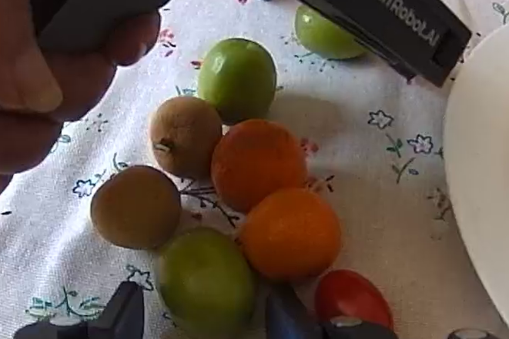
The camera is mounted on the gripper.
> Measured horizontally, which is nearer the left border of the photo: the green fruit at pixel (203, 270) or the red cherry tomato at pixel (345, 295)?
the green fruit
> If the arm slides the green fruit at pixel (203, 270) to the right in the image, does that move it toward or away from the red cherry tomato at pixel (345, 295)?
toward
